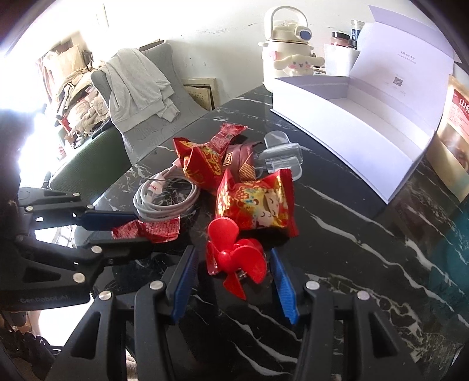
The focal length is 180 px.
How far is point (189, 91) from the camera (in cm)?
83.9
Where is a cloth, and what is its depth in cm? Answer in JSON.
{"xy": [140, 90], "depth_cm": 58.8}
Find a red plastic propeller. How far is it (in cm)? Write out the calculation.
Position in the image: (227, 256)
Endpoints: (207, 234), (261, 282)
Apparent size = √((261 − 207)² + (282 − 234)²) = 72 px
Real size ≈ 4.3 cm
Depth = focal length × real size / apparent size = 180 × 4.3 / 72 = 10.8 cm
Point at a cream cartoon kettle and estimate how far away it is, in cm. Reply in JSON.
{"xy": [287, 56], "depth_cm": 21.2}
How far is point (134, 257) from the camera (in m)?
0.114
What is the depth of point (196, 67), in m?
0.720
